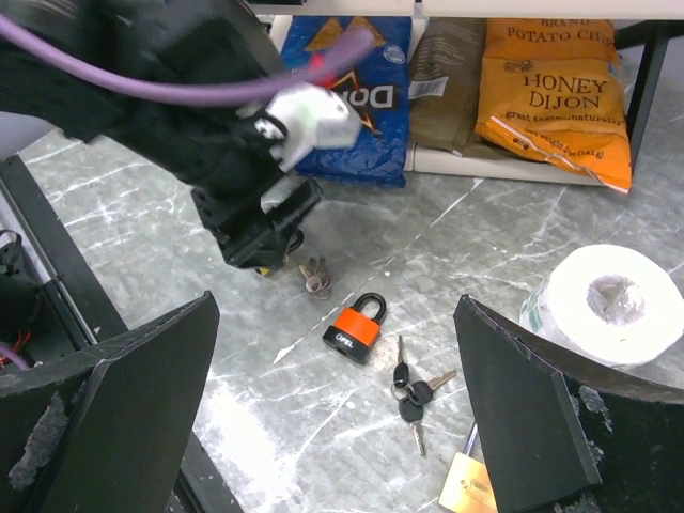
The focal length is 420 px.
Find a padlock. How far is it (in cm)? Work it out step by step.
Location: (353, 333)
Endpoints: (340, 314), (379, 334)
Span in the image = sqrt((379 - 340)^2 + (334 - 314)^2) = 44 px
Physical span: about 4.4 cm
Distance from the camera = focal length * physical span / span in the image = 420 * 4.4 / 44 = 42.0 cm
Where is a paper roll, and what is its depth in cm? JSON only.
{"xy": [609, 305], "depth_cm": 33.1}
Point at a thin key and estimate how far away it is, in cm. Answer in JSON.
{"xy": [421, 394], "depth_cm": 39.7}
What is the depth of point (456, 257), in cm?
46.3
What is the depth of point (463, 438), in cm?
38.5
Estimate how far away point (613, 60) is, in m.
0.481
